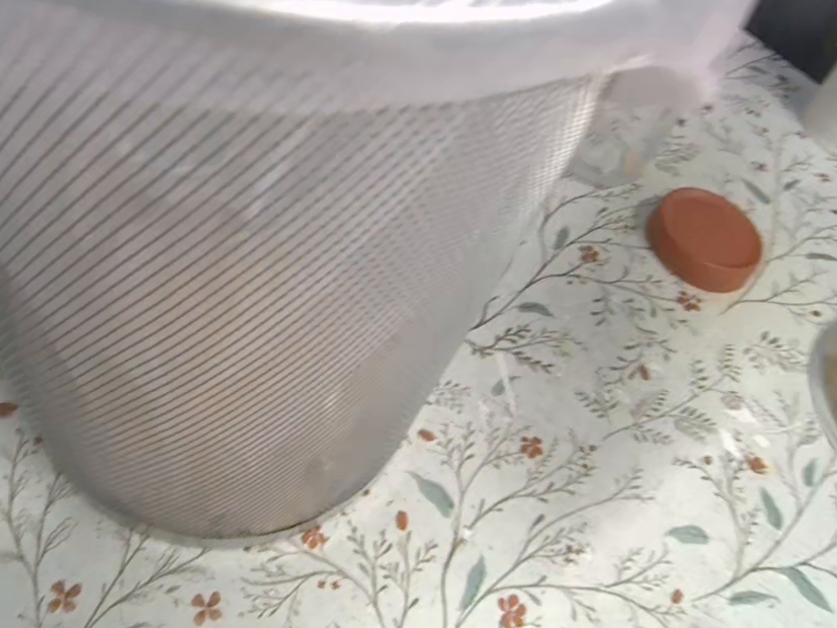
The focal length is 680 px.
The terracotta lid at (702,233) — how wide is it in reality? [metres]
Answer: 0.08 metres
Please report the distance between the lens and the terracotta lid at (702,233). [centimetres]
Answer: 50 centimetres
